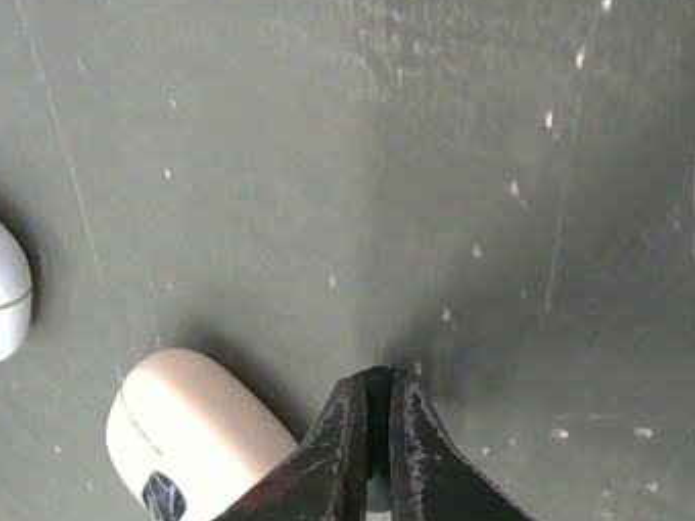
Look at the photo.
### Is the closed pale pink case seen at (x=191, y=442) more than 0.4m from where the picture was taken?
No.

### Please determine how far apart the closed pale pink case seen at (x=191, y=442) and the point at (x=111, y=33) are. Report lengths in m. Leave out the unit.
0.090

### Work out whether the point at (x=133, y=129) or the point at (x=232, y=17) is the more distant one.
point at (x=133, y=129)

